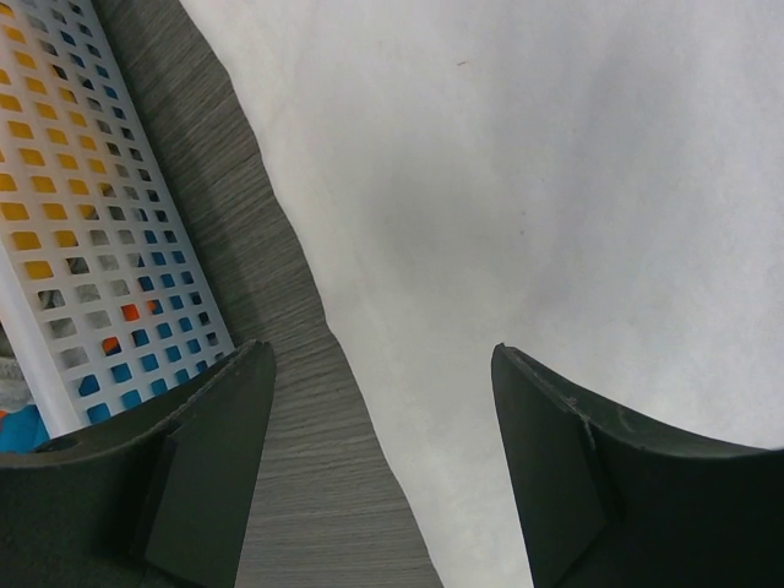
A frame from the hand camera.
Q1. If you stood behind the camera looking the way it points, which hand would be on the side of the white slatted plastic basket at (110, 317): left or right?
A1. left

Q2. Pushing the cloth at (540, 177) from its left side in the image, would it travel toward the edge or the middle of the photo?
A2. the edge

